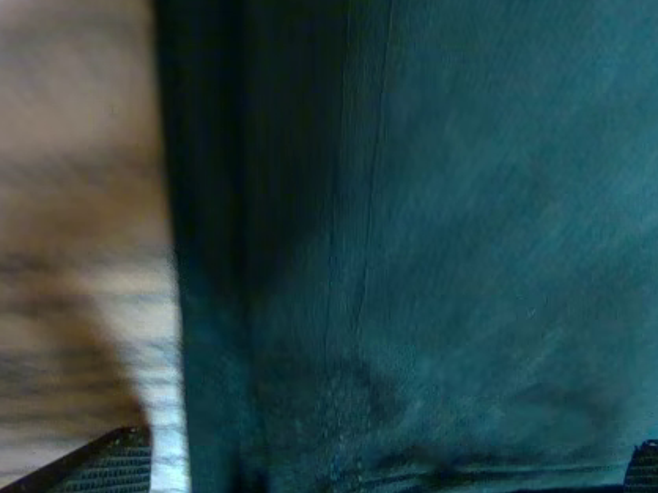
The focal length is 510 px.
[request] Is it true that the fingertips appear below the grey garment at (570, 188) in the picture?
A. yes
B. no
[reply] A
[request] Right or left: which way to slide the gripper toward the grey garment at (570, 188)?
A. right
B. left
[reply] A
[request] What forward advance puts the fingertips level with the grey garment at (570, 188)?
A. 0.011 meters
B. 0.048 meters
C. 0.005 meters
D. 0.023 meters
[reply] D
